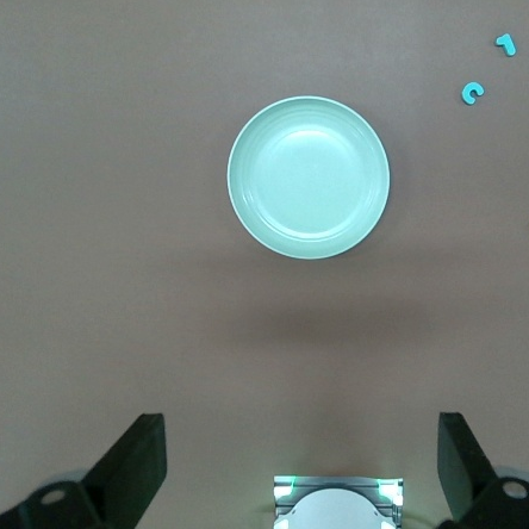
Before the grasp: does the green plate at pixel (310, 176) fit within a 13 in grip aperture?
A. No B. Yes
B
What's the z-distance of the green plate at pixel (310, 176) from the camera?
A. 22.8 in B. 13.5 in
A
